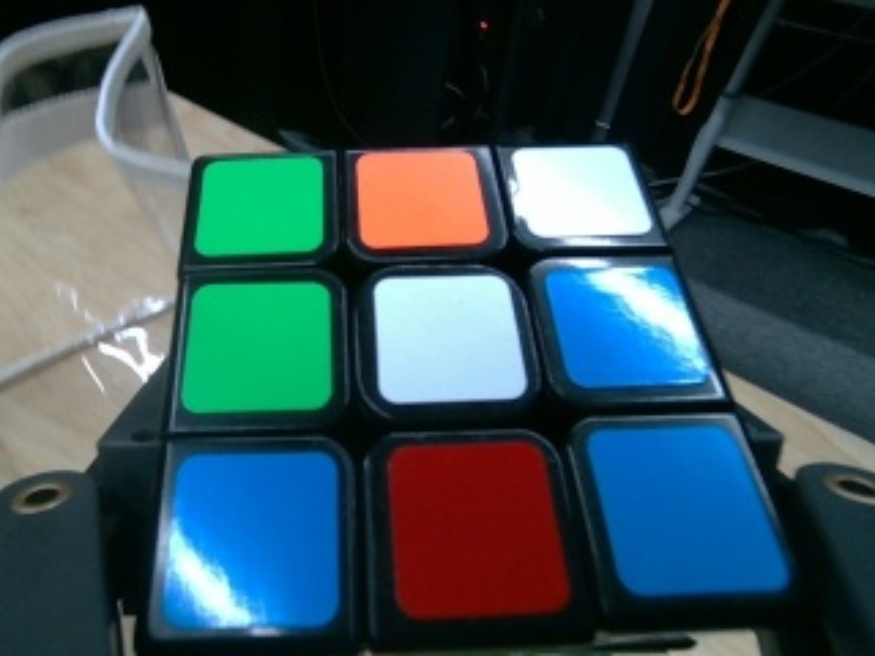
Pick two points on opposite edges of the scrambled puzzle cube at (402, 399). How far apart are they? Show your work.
Physical span ~ 6.6 cm
Opposite edges: (166, 407), (726, 389)
Span in the image = sqrt((726 - 166)**2 + (407 - 389)**2) = 560 px
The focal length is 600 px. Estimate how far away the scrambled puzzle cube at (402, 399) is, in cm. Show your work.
Depth = focal length * physical span / span in the image = 600 * 6.6 / 560 = 7.1 cm
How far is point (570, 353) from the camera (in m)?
0.07
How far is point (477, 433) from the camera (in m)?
0.07
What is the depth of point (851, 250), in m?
1.83
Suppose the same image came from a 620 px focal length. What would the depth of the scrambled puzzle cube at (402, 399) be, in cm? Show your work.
Depth = focal length * physical span / span in the image = 620 * 6.6 / 560 = 7.3 cm
